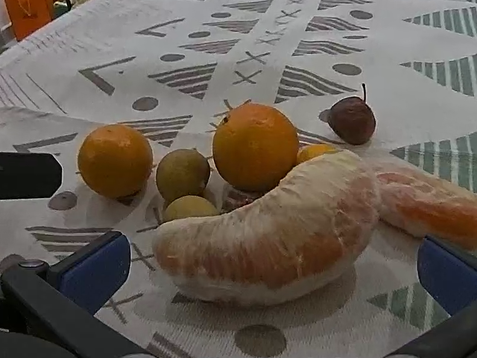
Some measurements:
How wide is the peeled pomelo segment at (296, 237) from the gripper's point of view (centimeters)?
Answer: 4.0
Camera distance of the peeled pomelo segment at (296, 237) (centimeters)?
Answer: 15.8
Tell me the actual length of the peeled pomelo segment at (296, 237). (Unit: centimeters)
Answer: 8.3
